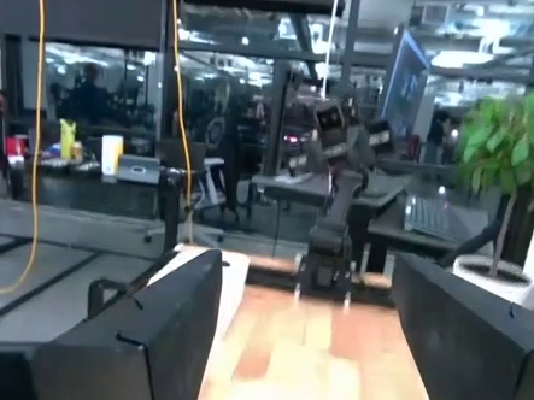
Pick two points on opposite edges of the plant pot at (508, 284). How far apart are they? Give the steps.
Physical size ≈ 13.9 cm
Opposite edges: (457, 258), (530, 291)
Size in pixels = sqrt((530 - 457)^2 + (291 - 258)^2) = 80 px
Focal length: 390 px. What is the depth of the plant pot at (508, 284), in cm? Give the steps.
Depth = focal length * physical size / size in pixels = 390 * 13.9 / 80 = 67.8 cm
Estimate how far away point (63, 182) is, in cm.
370.2
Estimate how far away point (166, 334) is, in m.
0.068
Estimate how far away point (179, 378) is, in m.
0.075
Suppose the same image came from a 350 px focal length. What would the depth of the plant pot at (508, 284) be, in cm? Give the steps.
Depth = focal length * physical size / size in pixels = 350 * 13.9 / 80 = 60.8 cm
